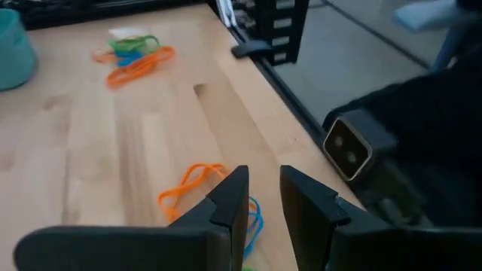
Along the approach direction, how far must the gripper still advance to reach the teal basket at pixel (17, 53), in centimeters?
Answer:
21.1 cm
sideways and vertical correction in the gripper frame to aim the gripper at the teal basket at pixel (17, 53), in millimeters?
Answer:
left 283 mm, up 52 mm
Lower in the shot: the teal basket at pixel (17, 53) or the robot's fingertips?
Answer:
the robot's fingertips
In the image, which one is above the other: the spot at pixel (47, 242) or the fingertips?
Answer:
the fingertips
